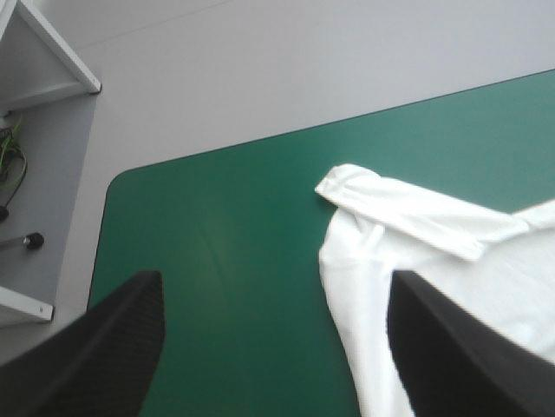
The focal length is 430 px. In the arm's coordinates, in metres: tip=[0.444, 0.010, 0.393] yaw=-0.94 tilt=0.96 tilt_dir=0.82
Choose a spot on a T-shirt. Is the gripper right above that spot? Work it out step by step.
T-shirt: pixel (488, 258)
Spot straight below the gripper: (376, 412)
Gap right in the image ≈ 0.126 m
Gap up in the image ≈ 0.126 m
Image right, in the arm's axes = (cos(yaw), sin(yaw)) = (cos(-0.94), sin(-0.94)) = (0.590, -0.808)
Image up, in the arm's axes = (-sin(yaw), cos(yaw)) = (0.808, 0.590)
Move = gap right · image right + gap up · image up = 0.126 · (0.590, -0.808) + 0.126 · (0.808, 0.590) = (0.176, -0.027) m
Target = tip + move = (0.444, 0.010) + (0.176, -0.027) = (0.620, -0.017) m
Distance to move = √(0.176² + (-0.027)²) = 0.178 m
Lined up (within 0.02 m)? 0.178 ≥ 0.02, so no
